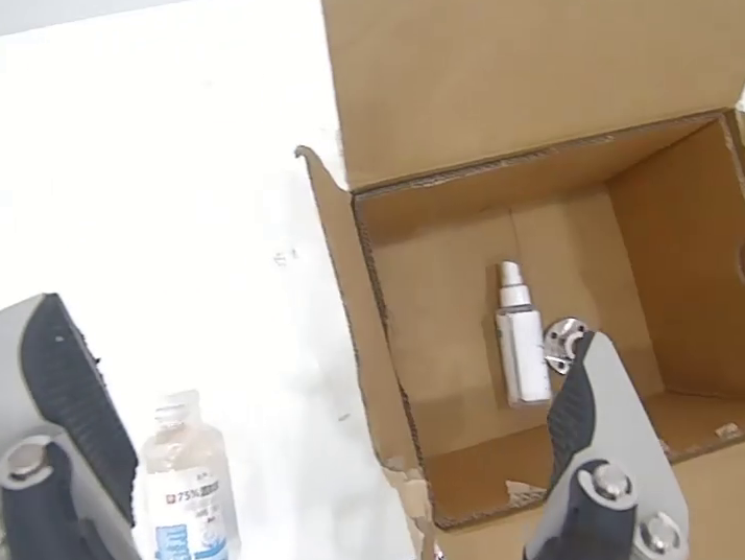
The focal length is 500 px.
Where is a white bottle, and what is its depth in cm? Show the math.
Location: (515, 320)
Endpoints: (509, 262), (530, 404)
Size in the image = sqrt((530 - 509)**2 + (404 - 262)**2) = 144 px
Real size ~ 11.6 cm
Distance from the camera = focal length * real size / size in the image = 500 * 11.6 / 144 = 40.3 cm
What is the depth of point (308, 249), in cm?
38.3
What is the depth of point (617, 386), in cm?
10.3
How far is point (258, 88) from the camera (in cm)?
37.1
